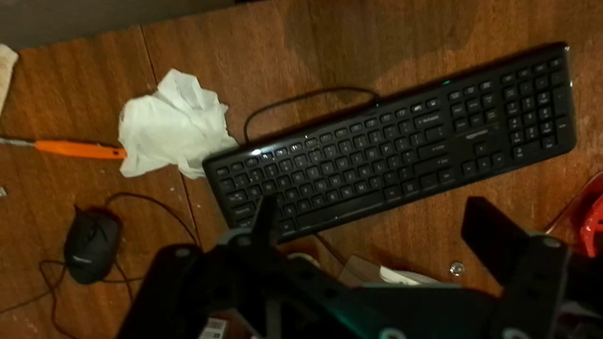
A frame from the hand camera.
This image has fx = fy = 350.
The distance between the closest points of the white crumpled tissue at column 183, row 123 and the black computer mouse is 53 millimetres.
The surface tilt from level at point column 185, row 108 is 11 degrees.
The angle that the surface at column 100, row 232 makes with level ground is 14 degrees.
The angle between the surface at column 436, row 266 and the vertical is 90 degrees.
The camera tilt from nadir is 13 degrees.
